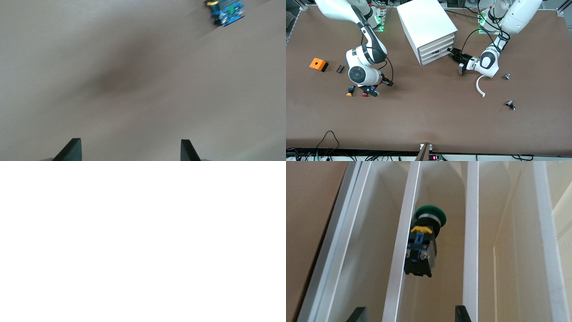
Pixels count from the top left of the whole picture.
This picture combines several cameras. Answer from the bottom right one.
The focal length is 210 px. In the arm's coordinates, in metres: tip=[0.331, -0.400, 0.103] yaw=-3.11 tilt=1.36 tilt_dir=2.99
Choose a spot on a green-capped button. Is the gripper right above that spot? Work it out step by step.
Green-capped button: at (424, 238)
Where the gripper would land: (293, 300)
Offset right in the picture ≈ 0.067 m
Offset up in the picture ≈ 0.042 m
Picture right, in the arm's axes = (cos(yaw), sin(yaw)) = (cos(-3.11), sin(-3.11)) = (-1.000, -0.032)
Picture up, in the arm's axes = (-sin(yaw), cos(yaw)) = (0.032, -1.000)
Move = offset right × picture right + offset up × picture up = 0.067 × (-1.000, -0.032) + 0.042 × (0.032, -1.000) = (-0.066, -0.044) m
New position = tip + move = (0.331, -0.400) + (-0.066, -0.044) = (0.265, -0.444) m
Length of the move = √((-0.066)² + (-0.044)²) = 0.079 m
Lined up (within 0.02 m)? 0.079 ≥ 0.02, so no
